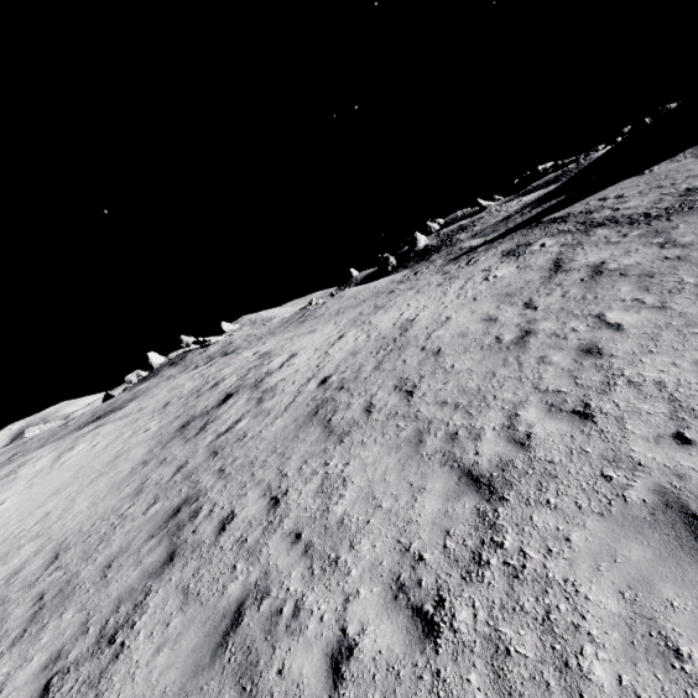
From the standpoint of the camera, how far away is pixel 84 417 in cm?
3024

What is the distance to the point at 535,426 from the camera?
270 inches

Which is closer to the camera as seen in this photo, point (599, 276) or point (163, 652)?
point (163, 652)

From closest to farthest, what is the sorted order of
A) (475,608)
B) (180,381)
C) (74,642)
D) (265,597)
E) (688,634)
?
(688,634) → (475,608) → (265,597) → (74,642) → (180,381)

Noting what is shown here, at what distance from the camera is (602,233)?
16.0m

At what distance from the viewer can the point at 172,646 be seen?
5746 mm

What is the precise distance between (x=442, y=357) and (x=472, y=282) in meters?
7.75

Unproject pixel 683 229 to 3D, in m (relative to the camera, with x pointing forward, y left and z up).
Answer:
(12.36, -10.47, 3.74)

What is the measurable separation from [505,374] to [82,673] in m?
9.00

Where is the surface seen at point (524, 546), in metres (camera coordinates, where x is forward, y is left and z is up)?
(4.94, -2.13, -2.40)

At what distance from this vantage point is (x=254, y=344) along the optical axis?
33806 mm

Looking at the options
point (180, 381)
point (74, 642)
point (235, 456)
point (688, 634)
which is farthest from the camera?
point (180, 381)

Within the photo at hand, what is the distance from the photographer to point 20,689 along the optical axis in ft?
20.3

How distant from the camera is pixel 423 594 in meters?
4.91

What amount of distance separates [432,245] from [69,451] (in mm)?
59130

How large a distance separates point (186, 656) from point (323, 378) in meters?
9.14

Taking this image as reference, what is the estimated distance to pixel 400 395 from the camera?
33.2 feet

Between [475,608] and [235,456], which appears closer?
[475,608]

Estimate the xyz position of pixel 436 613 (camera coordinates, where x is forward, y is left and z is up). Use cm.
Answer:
(464, -99, -300)

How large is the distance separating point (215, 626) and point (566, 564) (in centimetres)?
473

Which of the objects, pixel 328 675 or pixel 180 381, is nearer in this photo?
pixel 328 675

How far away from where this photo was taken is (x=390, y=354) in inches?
522

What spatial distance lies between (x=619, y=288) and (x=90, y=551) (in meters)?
14.4
